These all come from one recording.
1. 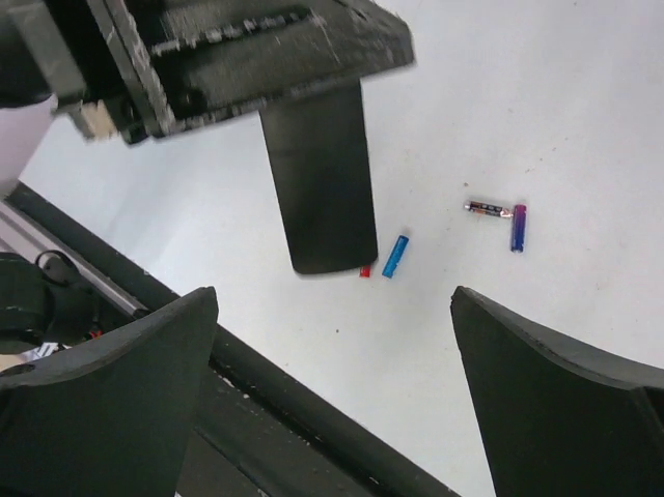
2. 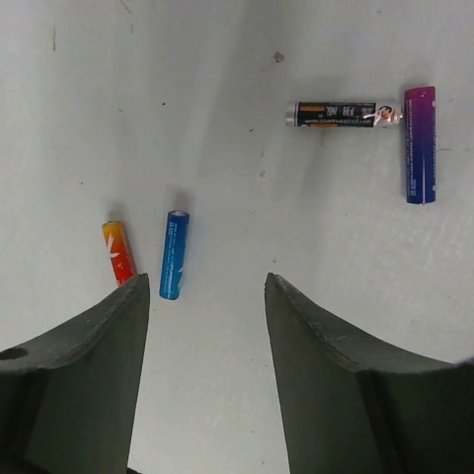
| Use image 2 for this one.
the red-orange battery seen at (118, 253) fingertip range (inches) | 2.4 |
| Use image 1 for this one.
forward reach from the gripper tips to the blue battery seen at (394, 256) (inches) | 6.3 |
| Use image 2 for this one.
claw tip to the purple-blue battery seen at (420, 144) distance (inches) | 3.7 |
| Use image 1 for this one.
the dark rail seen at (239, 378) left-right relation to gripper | left |
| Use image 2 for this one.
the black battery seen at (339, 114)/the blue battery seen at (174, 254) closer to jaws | blue battery |
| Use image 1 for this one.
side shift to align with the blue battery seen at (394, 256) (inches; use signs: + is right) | 2.2 |
